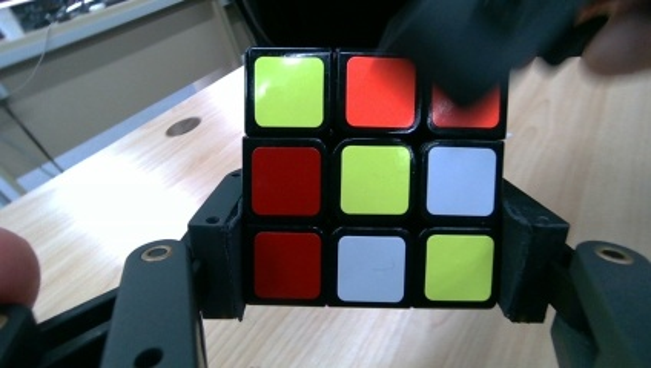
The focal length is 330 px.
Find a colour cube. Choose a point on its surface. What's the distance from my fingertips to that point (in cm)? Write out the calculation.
Where the fingertips would meet: pixel (354, 190), depth ~ 11.2 cm
Colour cube: pixel (372, 164), depth ~ 7.8 cm
Ahead = object depth - fingertip depth = 7.8 - 11.2 = -3.4 cm
Right of the fingertips ~ 0.1 cm
Down from the fingertips ~ -0.6 cm
Straight-line distance = sqrt(ahead**2 + right**2 + down**2) = sqrt((-3.4)**2 + 0.1**2 + (-0.6)**2) = 3.5 cm
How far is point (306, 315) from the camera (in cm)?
19.3
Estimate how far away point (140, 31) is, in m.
1.438
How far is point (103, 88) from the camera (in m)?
1.375
